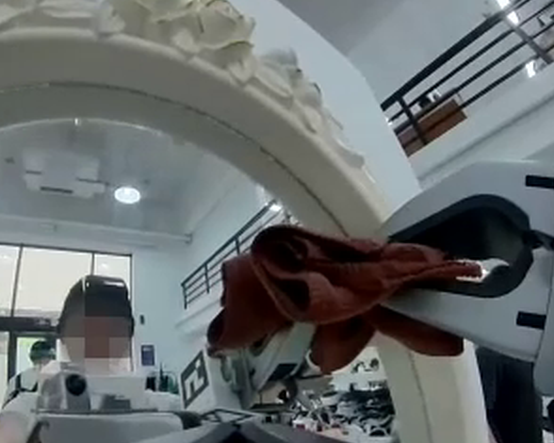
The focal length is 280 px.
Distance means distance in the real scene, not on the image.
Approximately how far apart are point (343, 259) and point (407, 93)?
10.963ft

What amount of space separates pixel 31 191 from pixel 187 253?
3.755 m

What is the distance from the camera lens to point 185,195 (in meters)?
6.129

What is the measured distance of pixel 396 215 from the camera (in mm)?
166

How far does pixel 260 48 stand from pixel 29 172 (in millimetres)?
6119

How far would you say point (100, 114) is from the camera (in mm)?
165

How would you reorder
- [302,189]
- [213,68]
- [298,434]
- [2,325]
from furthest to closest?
1. [2,325]
2. [302,189]
3. [213,68]
4. [298,434]

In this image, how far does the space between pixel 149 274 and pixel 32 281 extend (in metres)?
2.636

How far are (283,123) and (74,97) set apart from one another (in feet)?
0.444

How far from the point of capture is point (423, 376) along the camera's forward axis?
0.206 m

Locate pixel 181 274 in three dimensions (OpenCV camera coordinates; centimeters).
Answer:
(-230.3, 124.2, 656.6)

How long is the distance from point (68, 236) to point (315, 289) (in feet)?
23.088

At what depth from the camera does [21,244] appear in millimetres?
4750

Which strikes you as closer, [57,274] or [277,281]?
[277,281]

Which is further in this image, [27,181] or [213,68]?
[27,181]

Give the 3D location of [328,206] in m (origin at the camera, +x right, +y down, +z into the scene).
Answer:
(0.040, -0.012, 0.225)

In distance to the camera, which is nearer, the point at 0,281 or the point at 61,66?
the point at 61,66

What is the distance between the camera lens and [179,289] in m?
6.365

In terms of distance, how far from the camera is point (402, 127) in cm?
279.6

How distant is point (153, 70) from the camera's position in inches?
6.35

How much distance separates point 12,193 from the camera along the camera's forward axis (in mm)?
4319

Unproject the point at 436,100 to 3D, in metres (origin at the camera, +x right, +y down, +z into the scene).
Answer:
(1.524, -1.191, 2.623)

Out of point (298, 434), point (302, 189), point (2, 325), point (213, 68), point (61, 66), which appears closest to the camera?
point (298, 434)
